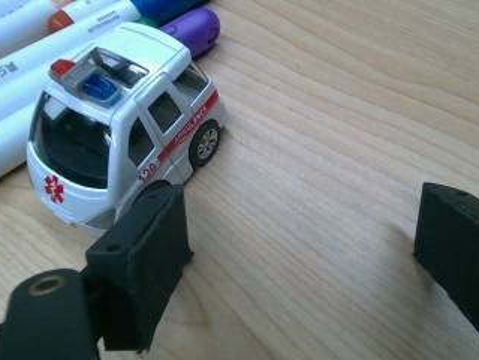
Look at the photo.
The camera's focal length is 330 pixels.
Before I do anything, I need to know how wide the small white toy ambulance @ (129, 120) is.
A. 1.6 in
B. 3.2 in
A.
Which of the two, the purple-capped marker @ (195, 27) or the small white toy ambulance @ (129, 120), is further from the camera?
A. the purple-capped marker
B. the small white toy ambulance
A.
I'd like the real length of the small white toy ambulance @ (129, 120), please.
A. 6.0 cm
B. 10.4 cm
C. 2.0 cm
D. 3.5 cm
A.
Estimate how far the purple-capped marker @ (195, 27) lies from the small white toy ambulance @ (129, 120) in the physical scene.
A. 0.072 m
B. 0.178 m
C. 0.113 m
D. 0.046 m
A.
